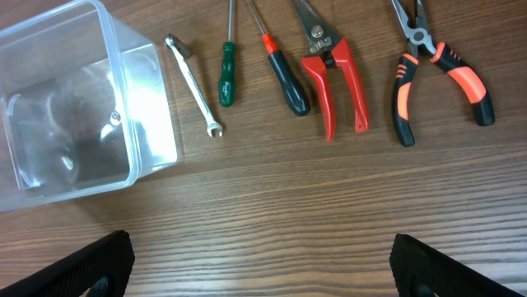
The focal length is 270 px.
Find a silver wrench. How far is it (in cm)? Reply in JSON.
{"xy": [176, 45], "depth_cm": 31.2}
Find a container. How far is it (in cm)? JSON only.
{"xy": [86, 131], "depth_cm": 37.9}
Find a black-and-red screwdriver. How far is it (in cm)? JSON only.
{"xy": [297, 99], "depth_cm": 28.5}
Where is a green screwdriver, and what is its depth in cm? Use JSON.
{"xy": [227, 81], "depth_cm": 30.4}
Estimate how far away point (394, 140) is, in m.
0.282
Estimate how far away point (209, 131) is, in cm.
32.6
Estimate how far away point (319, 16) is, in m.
0.293
